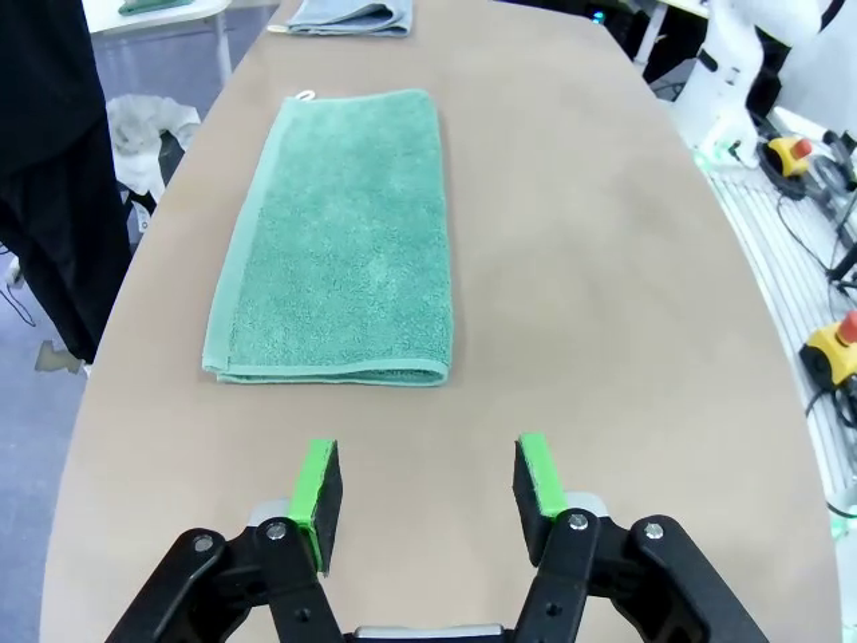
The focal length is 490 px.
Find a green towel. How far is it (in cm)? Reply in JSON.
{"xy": [335, 288], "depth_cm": 36.2}
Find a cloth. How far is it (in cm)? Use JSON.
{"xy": [362, 23], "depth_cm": 61.1}
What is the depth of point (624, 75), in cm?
64.3
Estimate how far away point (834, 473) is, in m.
0.457
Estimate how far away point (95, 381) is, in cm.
30.0
